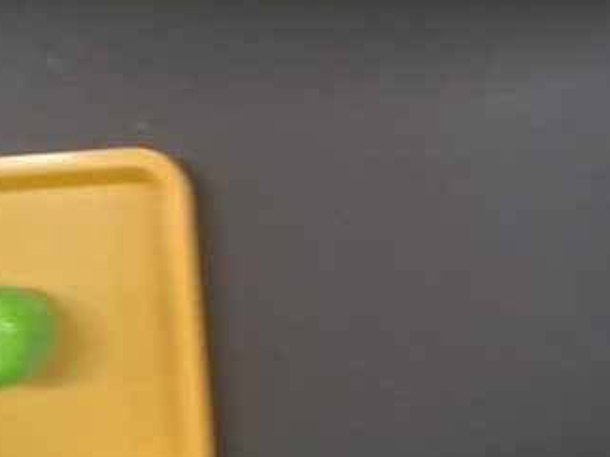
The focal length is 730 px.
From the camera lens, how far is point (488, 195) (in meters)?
0.579

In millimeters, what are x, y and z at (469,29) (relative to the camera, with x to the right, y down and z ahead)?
(128, -155, 577)

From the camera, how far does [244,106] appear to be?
0.565m

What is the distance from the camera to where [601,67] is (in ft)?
1.919

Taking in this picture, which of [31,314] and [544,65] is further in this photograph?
[544,65]

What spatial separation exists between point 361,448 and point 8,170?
343mm

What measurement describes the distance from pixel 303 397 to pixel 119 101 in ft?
0.882

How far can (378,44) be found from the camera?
572mm

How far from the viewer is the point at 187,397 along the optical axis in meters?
0.540

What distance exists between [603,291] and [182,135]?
35.6 centimetres

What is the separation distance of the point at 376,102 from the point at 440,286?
152mm

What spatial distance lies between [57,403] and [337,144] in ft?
0.964

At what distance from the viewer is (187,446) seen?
539 mm

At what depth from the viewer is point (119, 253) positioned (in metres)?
0.555

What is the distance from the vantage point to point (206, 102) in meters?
0.563

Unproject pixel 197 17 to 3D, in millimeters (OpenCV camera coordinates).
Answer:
(-82, -160, 562)

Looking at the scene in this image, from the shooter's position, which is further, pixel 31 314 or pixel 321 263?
pixel 321 263

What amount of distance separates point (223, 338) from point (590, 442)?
307mm

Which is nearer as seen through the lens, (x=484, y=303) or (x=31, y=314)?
(x=31, y=314)

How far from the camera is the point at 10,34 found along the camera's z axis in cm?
55.2

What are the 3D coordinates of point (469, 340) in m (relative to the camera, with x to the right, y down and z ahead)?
(0.130, 0.089, 0.578)
